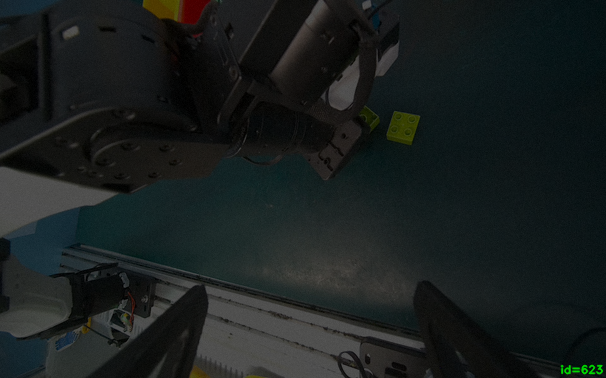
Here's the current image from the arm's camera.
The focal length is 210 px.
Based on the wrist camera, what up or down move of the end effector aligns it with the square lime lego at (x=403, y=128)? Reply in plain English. Go 1.0 in up.
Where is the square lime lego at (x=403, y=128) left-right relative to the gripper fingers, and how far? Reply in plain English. I'd say 4.8 in right.
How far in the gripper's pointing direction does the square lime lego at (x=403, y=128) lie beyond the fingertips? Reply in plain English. 8.2 in ahead.
